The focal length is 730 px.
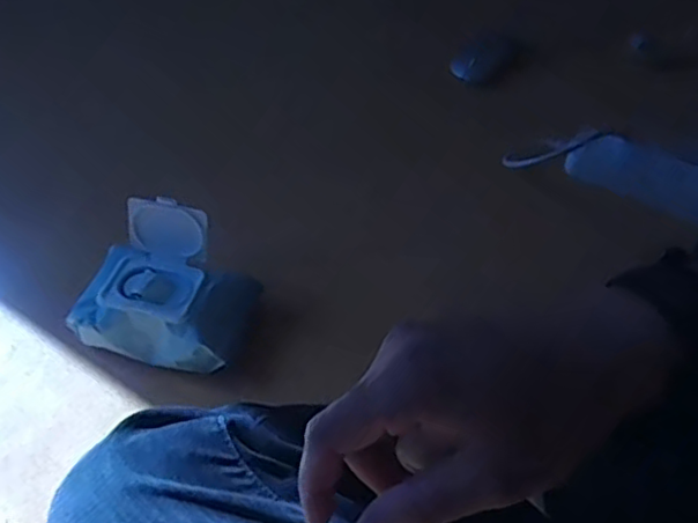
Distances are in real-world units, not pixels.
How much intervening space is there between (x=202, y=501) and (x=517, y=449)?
0.698ft

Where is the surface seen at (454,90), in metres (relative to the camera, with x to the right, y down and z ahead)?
(0.140, -0.226, 0.960)

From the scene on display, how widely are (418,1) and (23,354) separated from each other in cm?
86.2

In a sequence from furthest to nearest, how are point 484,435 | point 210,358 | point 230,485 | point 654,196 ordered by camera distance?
point 654,196, point 210,358, point 230,485, point 484,435

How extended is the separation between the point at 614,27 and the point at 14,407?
0.942 m

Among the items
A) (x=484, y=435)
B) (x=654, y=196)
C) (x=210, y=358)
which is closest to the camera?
(x=484, y=435)

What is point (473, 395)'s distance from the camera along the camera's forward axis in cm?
27.9

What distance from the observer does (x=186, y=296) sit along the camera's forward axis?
700 millimetres

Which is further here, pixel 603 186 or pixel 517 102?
pixel 517 102

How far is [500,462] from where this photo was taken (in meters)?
0.277

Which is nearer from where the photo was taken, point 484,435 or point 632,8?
point 484,435

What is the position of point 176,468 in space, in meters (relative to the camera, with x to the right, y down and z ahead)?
(-0.101, 0.121, 0.426)

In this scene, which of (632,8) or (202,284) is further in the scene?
(632,8)

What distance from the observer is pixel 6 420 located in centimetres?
70.1

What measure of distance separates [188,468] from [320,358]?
34.3 centimetres

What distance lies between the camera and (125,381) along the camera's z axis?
0.718 m

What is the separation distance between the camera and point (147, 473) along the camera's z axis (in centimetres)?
42.0

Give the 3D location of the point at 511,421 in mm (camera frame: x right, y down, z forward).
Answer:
(62, 61, 278)

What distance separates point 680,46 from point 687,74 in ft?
0.135

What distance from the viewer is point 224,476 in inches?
17.02

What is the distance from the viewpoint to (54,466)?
0.668m

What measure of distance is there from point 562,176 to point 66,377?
58.8cm

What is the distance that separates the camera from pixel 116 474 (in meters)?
0.416
